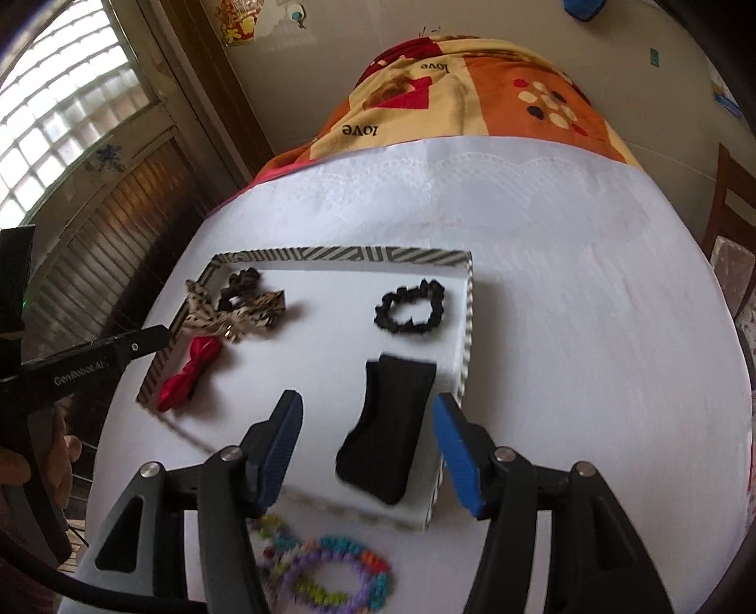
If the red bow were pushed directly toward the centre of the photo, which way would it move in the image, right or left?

right

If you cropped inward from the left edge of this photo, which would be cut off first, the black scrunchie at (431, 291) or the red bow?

the red bow

